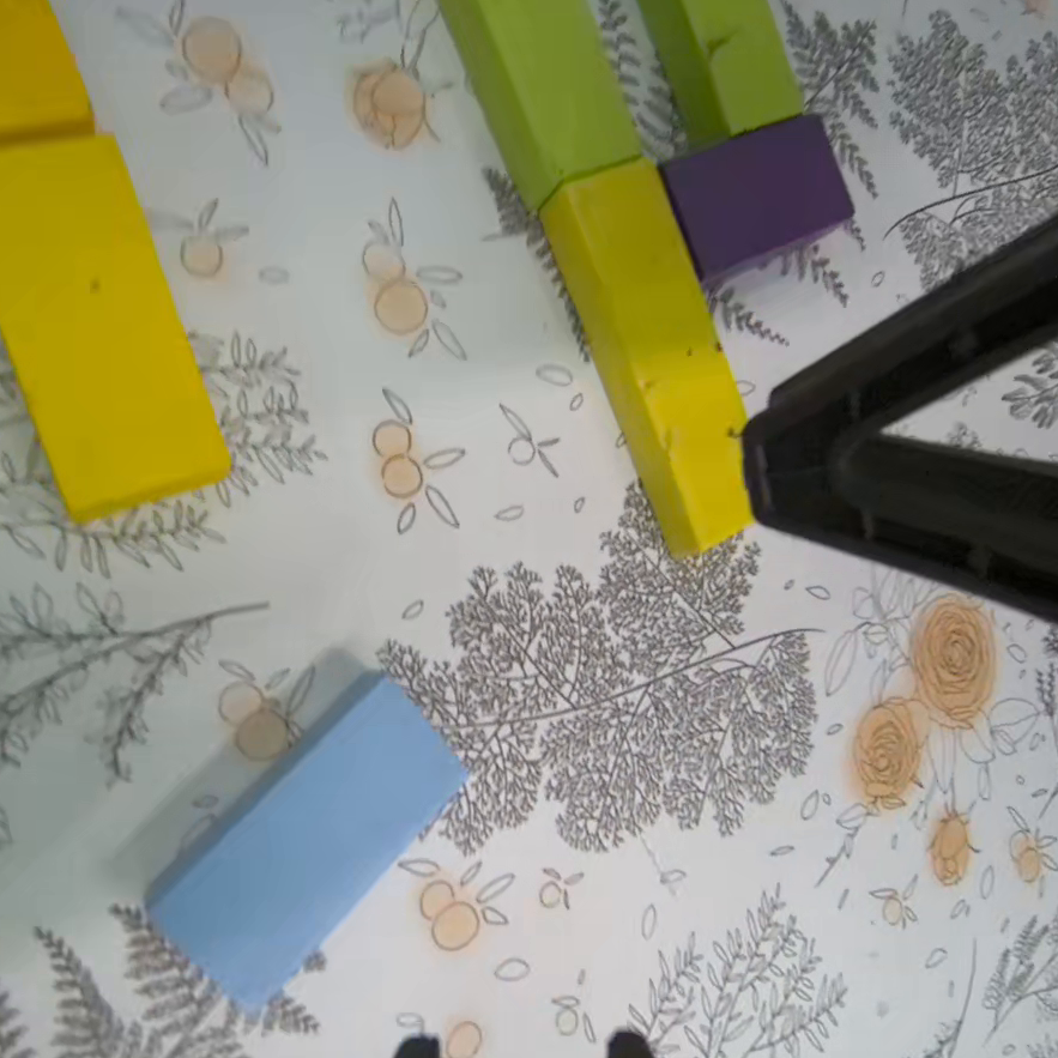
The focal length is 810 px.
The light blue block at (x=318, y=832) has a width of 1.2 inches.
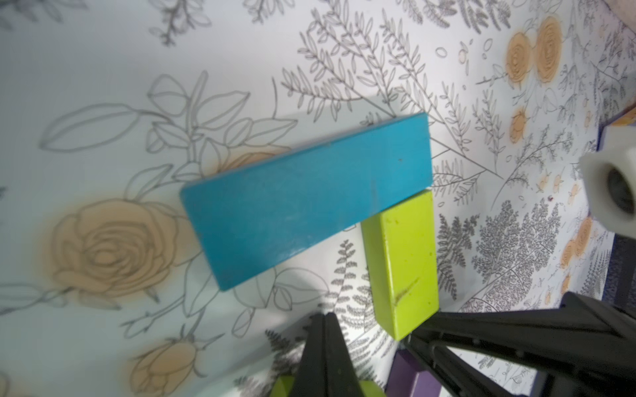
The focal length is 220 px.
The lime green block at (x=398, y=233) has a width of 1.3 inches.
